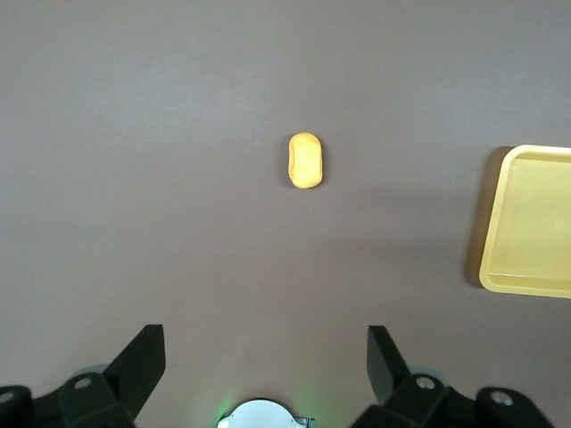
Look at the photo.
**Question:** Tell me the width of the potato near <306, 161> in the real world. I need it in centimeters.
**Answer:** 5.8 cm

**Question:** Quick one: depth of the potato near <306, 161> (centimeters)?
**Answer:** 56.7 cm

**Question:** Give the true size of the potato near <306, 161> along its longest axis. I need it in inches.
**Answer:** 3.7 in

